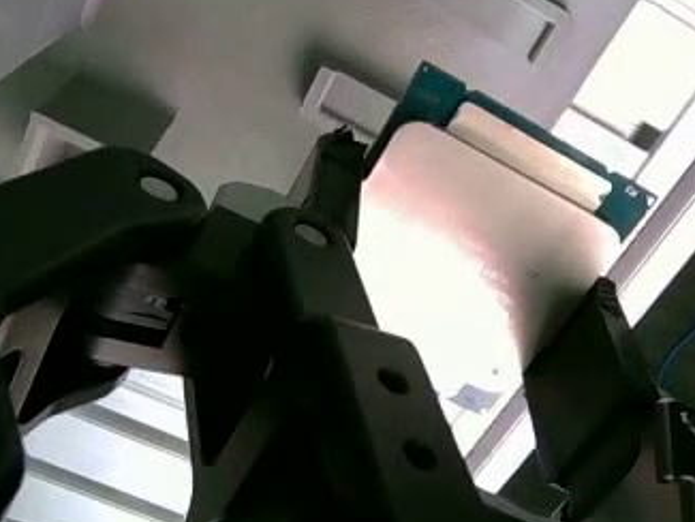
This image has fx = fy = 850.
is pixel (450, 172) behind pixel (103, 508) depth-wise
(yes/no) no
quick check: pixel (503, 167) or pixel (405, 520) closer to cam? Pixel (405, 520).
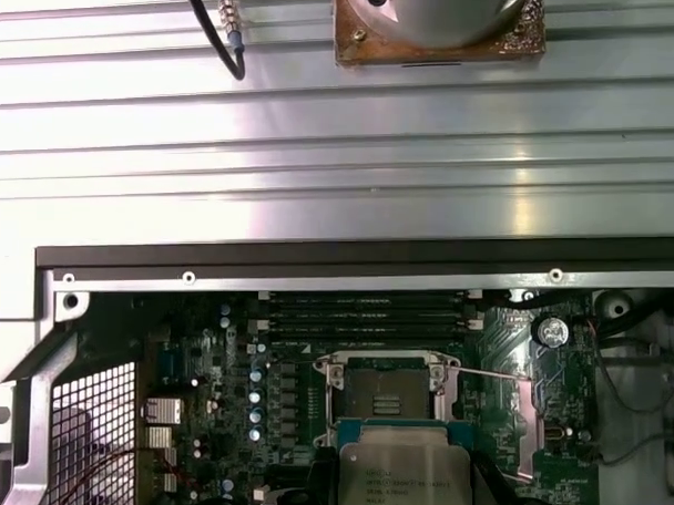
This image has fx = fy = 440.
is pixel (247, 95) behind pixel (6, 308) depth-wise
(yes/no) yes
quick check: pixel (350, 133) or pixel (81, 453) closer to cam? Pixel (81, 453).
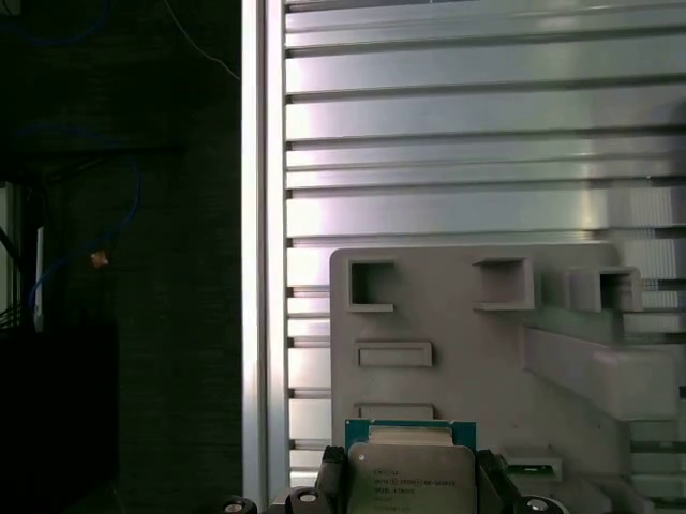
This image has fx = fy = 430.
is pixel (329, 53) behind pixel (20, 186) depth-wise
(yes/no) no
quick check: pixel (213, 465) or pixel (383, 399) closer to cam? Pixel (383, 399).
